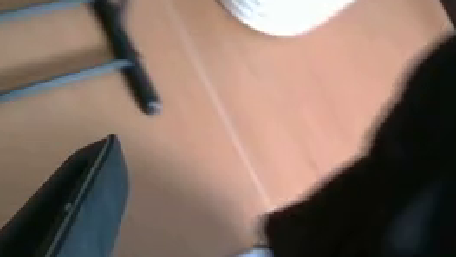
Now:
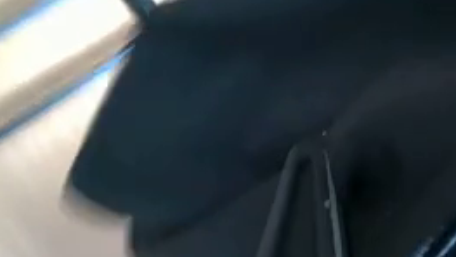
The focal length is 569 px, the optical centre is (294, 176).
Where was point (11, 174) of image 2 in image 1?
out of view
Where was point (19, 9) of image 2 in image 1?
[0, 10]
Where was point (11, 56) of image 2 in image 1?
out of view
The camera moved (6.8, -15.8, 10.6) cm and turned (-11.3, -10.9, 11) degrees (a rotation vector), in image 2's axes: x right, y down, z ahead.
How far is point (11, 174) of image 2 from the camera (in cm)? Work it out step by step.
Same point in image 1: out of view, so can't triangulate
Depth: about 105.5 cm
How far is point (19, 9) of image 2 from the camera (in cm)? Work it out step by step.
Same point in image 1: (0, 10)
Lens distortion: small
Corrected for the turn = (0, 10) rotated by (11.3, 10.9, -11) degrees = (76, -50)
Shift in y = -50 - 9 = -59 px
Pixels from centre = -50 - 176 = -226 px
Depth = (focal length * move down - pixels from centre * move ahead) / shift = (569 * (-15.8) - (-226) * 10.6) / (-59) = (-8990.2 - (-2395.6)) / (-59) = -6594.6 / (-59) = 111.8 cm
